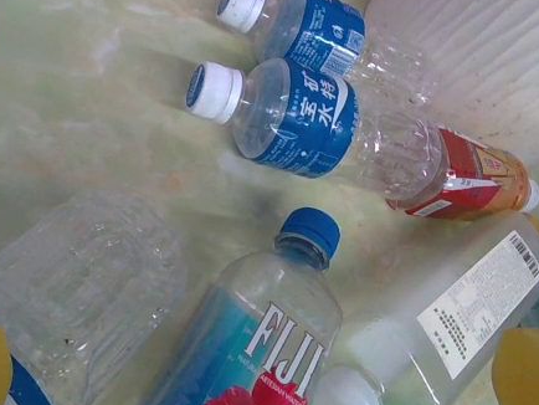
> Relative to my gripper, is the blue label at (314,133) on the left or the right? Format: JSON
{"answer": "right"}
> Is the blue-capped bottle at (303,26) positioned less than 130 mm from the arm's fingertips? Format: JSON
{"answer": false}
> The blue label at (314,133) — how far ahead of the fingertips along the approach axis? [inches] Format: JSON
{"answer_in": 6.8}
